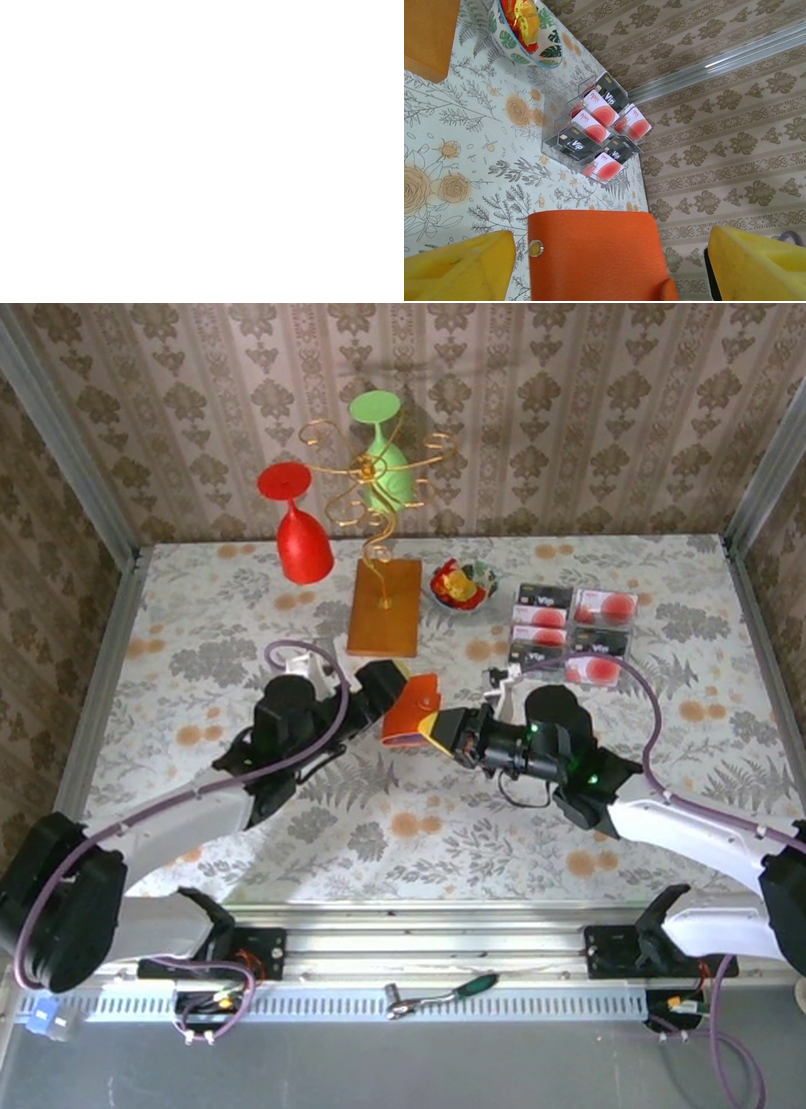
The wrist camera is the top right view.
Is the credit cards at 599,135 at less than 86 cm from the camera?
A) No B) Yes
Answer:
B)
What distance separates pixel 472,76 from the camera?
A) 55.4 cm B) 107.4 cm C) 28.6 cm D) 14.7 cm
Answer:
C)
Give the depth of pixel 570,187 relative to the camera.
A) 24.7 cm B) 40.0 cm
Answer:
B)
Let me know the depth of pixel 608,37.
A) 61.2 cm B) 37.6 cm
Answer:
A)
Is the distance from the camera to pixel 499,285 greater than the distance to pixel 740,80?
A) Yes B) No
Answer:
B)
